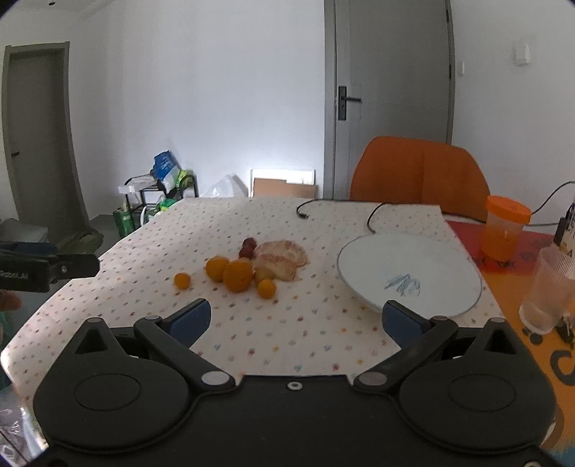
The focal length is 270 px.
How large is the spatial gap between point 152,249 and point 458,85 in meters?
1.878

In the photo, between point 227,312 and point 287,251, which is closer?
point 227,312

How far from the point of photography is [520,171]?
802mm

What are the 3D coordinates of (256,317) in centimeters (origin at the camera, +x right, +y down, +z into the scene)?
(-4.7, 9.8, 31.2)

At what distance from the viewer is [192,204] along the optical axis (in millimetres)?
678

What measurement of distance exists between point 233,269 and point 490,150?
137.0cm

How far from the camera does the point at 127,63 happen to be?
1624mm

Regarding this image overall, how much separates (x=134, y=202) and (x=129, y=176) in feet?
0.986

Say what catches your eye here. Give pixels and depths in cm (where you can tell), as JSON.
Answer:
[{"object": "empty white bowl", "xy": [363, 259], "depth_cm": 39.1}, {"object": "orange-lidded jar", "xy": [505, 230], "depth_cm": 38.3}, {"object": "clear cup", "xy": [548, 291]}]

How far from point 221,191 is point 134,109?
3.882ft

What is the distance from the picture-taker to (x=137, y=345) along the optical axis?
7.5 centimetres

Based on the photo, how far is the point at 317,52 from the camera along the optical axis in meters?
1.471

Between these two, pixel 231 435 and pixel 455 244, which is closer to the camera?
pixel 231 435

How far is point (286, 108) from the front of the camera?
1.678 meters

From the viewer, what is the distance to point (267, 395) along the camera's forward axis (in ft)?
0.168

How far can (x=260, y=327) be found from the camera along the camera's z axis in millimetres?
297

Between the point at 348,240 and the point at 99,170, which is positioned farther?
the point at 99,170

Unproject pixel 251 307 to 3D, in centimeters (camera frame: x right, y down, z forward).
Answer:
(-5.6, 8.9, 32.9)
